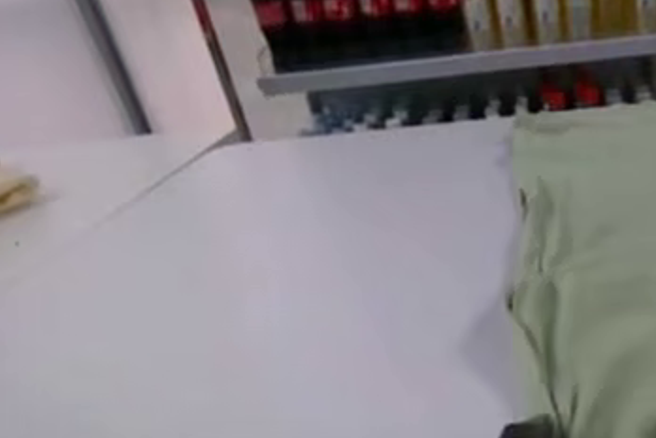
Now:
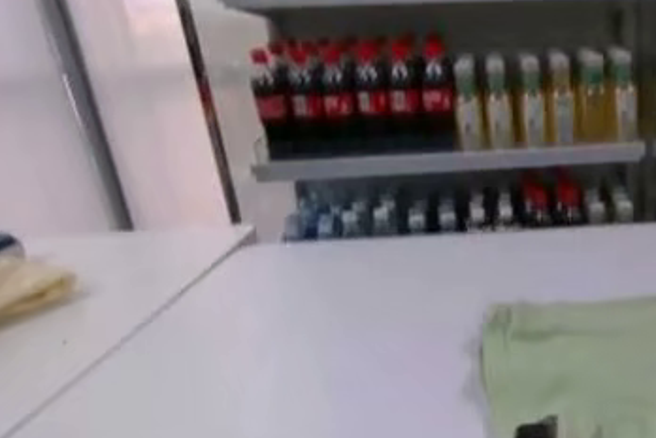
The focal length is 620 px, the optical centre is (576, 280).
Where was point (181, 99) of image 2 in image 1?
[181, 13]
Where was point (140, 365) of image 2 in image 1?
[86, 265]
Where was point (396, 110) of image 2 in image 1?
[400, 9]
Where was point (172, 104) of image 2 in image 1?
[175, 19]
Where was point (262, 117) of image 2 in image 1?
[262, 26]
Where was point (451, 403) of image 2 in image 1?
[403, 292]
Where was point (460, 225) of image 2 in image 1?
hidden
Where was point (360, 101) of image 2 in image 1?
[361, 1]
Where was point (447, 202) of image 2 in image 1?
[462, 109]
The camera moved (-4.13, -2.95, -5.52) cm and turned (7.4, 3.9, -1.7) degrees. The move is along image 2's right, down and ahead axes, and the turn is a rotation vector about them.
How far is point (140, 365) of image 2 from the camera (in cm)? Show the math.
In image 1: (86, 265)
Lens distortion: too large to triangulate
Estimated depth ~ 43.5 cm
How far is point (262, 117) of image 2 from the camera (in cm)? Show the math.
In image 1: (262, 26)
Lens distortion: small
With the camera's turn undone = (262, 26) rotated by (-7.4, -3.9, 1.7) degrees = (229, 98)
Shift in x = 229 - 262 = -33 px
Pixels from centre = 229 - 576 = -347 px
Depth = (focal length * move right - pixels from centre * move ahead) / shift = (620 * (-4.13) - (-347) * (-5.52)) / (-33) = (-2560.6 - 1915.44) / (-33) = -4476.04 / (-33) = 135.6 cm
